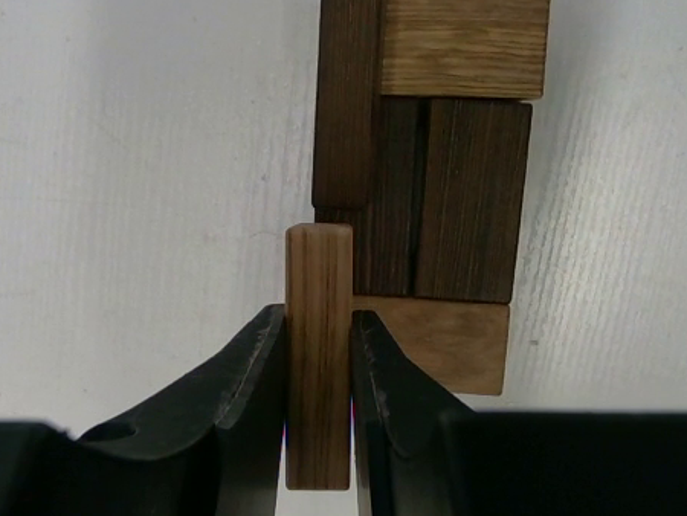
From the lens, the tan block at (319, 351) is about 13 cm away.
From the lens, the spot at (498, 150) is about 17 cm away.
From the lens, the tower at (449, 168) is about 17 cm away.
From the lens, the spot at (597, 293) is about 21 cm away.
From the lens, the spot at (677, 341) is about 21 cm away.
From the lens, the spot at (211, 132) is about 21 cm away.
